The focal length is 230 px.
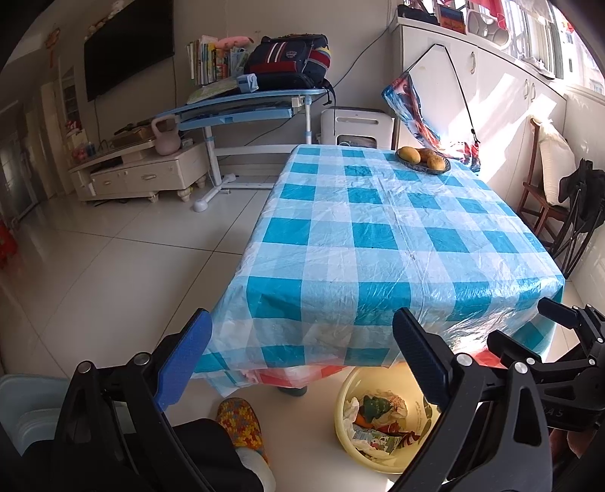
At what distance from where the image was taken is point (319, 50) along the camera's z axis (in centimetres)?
71.4

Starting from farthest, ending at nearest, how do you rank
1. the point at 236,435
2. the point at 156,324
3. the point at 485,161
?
the point at 485,161 > the point at 156,324 > the point at 236,435

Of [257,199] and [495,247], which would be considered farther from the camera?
[257,199]

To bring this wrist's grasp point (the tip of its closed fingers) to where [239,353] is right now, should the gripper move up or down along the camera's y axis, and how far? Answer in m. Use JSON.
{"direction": "down", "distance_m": 0.107}

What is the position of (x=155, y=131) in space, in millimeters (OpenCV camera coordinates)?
(-846, -663, 1039)

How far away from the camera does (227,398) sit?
0.463 m

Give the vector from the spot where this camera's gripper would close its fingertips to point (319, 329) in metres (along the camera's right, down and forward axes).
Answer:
(0.021, 0.055, 0.110)

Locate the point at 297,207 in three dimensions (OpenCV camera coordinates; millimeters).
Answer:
(-6, -57, 343)

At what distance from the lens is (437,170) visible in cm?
44.3

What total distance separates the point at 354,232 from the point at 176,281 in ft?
2.566

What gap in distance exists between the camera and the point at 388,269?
0.771ft

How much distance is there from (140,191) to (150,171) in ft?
0.718

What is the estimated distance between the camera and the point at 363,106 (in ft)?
3.657

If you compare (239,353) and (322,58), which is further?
(322,58)

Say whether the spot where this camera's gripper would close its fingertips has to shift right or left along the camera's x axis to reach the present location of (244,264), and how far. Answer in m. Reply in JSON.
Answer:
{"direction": "left", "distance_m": 0.062}

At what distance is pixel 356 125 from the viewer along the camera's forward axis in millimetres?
977

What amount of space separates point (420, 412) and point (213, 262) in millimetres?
863

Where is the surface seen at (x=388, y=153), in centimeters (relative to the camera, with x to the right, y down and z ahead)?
(23.1, -24.3, 54.9)

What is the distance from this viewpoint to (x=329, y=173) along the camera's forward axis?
17.62 inches

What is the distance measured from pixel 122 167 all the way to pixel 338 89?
58.87 inches

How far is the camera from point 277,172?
1470mm

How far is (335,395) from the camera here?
0.490 m

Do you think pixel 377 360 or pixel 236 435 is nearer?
pixel 377 360

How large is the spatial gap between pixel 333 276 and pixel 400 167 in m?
0.378

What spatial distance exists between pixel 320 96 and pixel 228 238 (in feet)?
2.752

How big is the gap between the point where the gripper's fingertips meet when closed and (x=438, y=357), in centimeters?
8.1

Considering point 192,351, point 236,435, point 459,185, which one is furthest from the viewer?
point 459,185
